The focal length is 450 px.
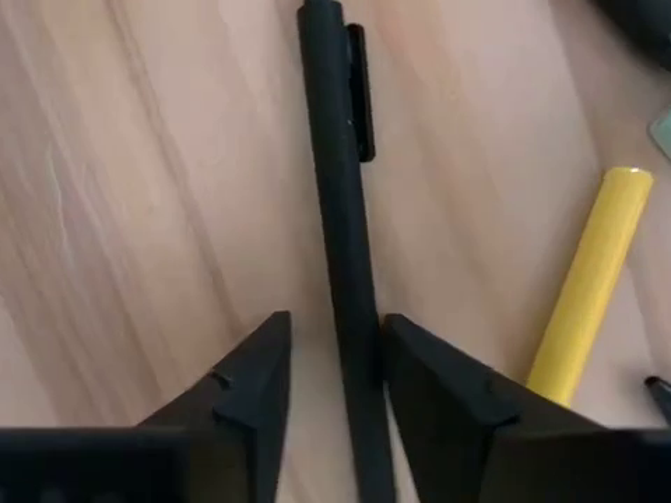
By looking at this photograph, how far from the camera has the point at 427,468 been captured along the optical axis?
0.082 m

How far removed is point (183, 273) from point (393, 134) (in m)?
0.055

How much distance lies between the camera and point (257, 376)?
72 millimetres

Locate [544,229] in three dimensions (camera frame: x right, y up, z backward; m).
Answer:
(0.046, 0.005, -0.105)

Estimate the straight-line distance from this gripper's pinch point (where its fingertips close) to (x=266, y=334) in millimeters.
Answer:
24

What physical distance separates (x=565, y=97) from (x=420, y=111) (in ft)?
0.102

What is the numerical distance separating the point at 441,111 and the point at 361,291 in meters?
0.042

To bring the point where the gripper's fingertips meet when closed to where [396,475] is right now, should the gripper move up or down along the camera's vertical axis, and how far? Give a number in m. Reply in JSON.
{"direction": "down", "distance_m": 0.035}

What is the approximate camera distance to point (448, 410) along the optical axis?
0.240 feet

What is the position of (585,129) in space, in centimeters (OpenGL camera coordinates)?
(5.3, 2.6, -10.2)

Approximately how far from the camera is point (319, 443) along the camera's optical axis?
0.108 meters

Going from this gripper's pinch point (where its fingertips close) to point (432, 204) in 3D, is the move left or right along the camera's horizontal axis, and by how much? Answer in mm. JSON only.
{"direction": "right", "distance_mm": 20}

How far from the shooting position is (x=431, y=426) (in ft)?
0.260

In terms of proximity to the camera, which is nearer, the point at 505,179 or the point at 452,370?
the point at 452,370

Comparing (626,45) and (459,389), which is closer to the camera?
(459,389)

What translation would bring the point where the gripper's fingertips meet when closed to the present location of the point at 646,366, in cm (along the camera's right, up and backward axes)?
(7.1, -0.7, -0.1)

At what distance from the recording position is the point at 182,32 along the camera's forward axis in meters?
0.093

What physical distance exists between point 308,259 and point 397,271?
0.067 ft

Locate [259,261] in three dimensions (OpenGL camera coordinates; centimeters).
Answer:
(-1.7, -0.2, -10.1)

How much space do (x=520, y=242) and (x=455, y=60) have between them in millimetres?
42

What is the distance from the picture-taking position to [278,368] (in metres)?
0.079

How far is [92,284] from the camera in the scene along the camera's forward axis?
0.099 metres

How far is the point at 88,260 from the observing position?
9.8 centimetres

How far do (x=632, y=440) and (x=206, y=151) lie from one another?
8.6cm

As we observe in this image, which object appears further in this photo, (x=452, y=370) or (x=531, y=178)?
(x=531, y=178)
